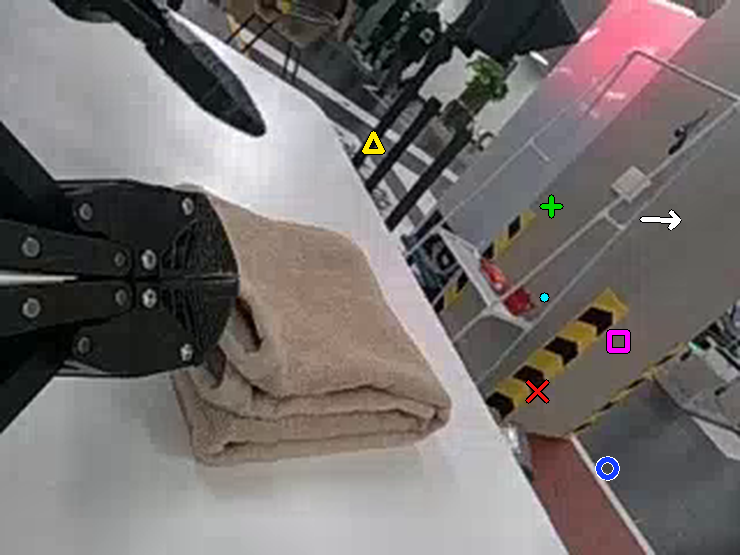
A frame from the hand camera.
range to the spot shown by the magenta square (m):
2.11
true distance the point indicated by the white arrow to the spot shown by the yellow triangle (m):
1.29
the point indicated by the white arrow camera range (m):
1.83
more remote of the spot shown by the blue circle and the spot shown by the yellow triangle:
spot shown by the blue circle
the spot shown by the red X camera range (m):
2.19
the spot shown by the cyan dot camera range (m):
2.15
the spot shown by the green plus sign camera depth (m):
2.31
